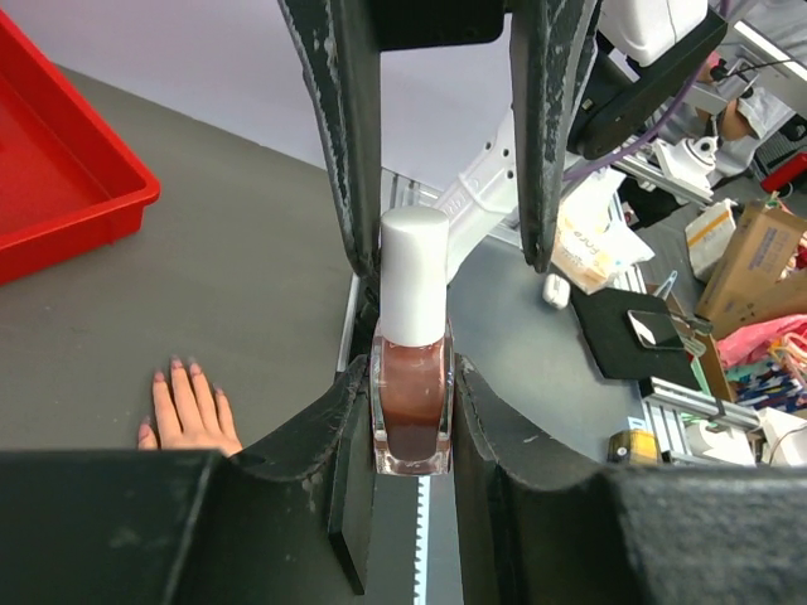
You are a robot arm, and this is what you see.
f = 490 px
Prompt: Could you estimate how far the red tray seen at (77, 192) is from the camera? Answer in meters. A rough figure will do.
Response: 0.56 meters

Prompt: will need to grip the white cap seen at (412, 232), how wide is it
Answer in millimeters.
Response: 15 millimeters

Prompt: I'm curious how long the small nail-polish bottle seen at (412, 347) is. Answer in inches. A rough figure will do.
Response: 3 inches

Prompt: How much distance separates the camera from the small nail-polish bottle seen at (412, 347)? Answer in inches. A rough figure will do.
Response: 5 inches

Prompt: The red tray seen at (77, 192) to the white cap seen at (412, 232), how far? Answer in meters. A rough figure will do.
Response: 0.61 meters

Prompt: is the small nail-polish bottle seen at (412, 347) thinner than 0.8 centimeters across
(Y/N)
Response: N

